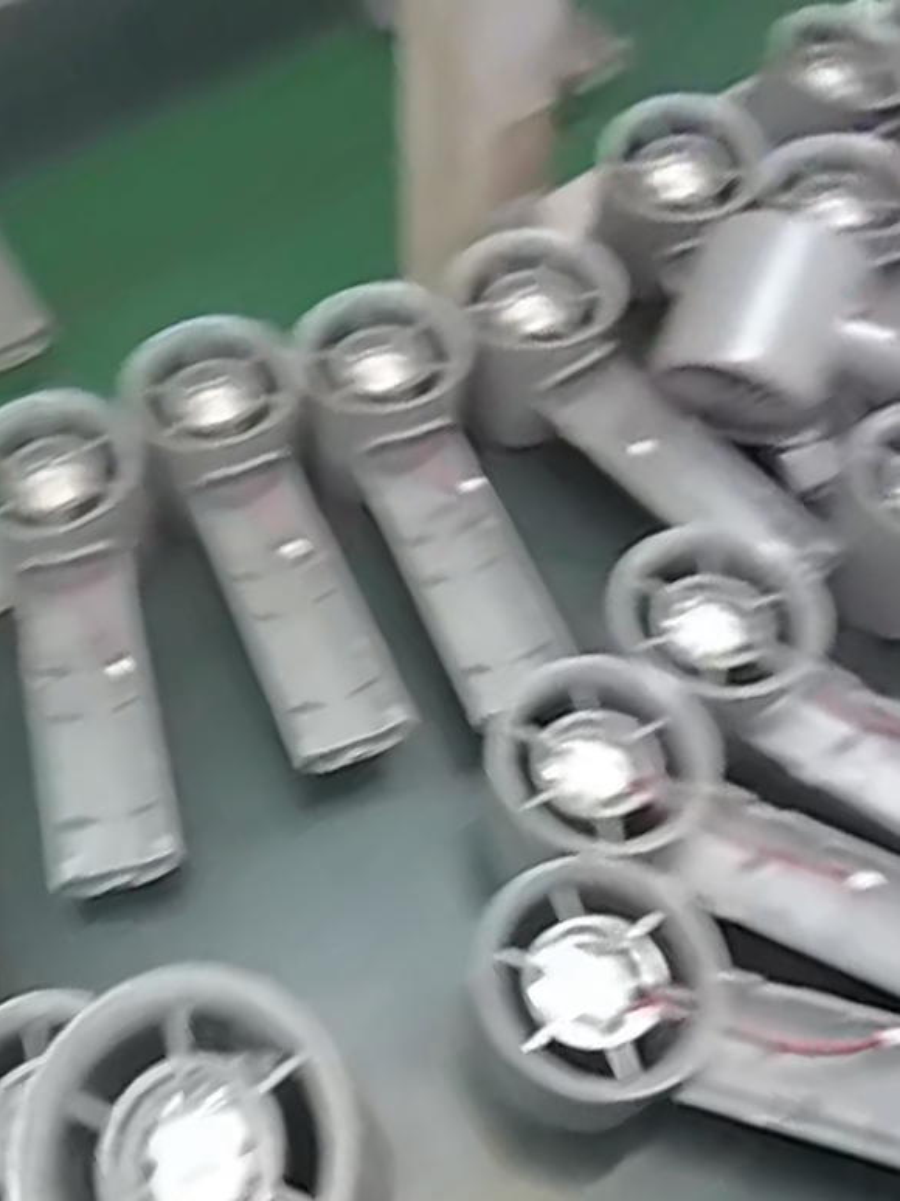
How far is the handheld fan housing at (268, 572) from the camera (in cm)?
37.3
